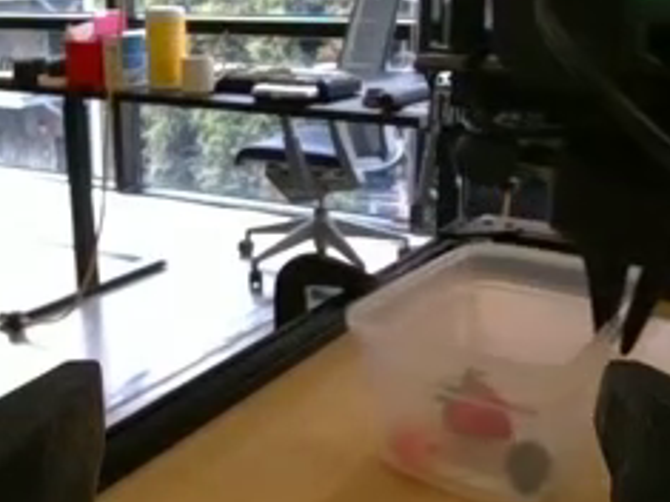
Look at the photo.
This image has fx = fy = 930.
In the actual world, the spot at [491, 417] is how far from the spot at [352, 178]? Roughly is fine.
About 250 cm, straight-line.

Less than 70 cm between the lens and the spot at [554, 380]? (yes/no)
yes

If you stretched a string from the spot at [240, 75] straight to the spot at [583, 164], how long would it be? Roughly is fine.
They're about 204 cm apart.

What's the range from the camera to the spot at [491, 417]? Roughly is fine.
The spot at [491, 417] sits about 45 cm away.

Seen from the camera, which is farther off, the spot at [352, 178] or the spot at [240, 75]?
Looks like the spot at [352, 178].

